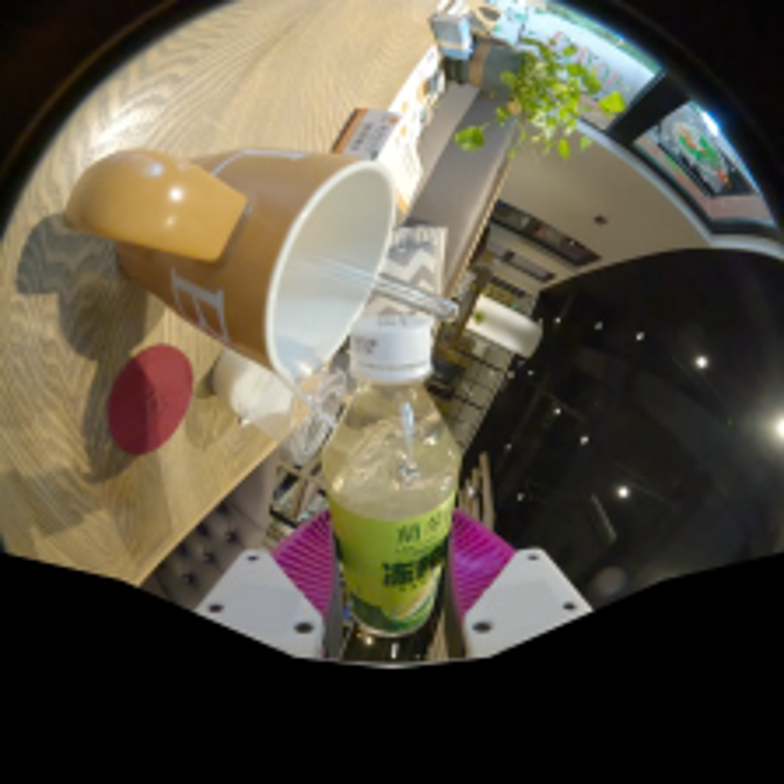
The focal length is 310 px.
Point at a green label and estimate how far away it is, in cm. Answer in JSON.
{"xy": [390, 568], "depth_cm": 10.4}
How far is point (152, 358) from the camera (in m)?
0.158
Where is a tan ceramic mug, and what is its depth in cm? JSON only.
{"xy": [274, 253], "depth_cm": 6.5}
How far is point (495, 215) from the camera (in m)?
3.564
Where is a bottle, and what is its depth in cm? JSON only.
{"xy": [390, 463], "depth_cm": 9.5}
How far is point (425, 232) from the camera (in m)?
1.146
